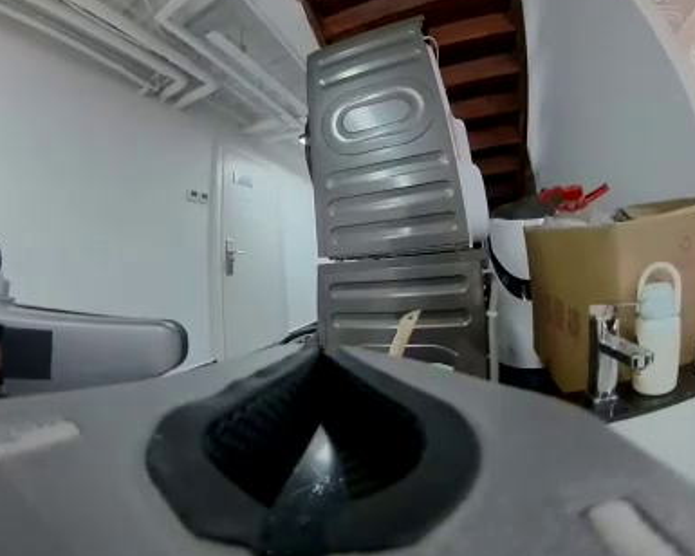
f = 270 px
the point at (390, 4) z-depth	108.8 cm
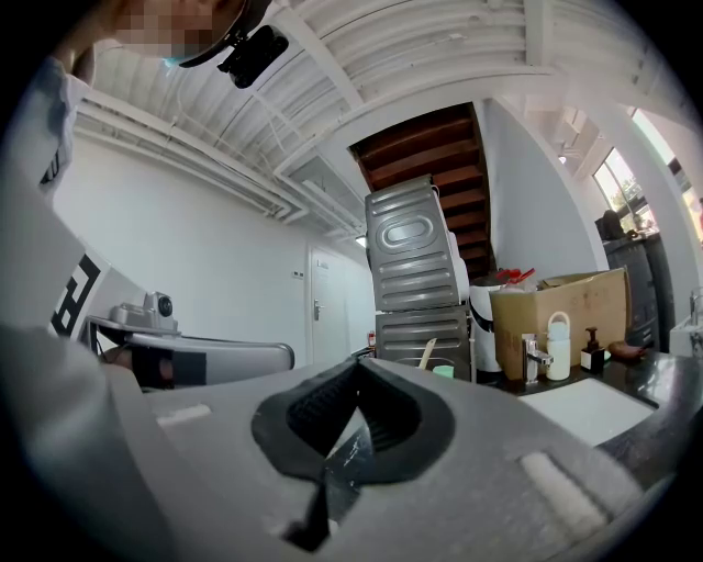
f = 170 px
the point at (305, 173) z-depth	186.0 cm
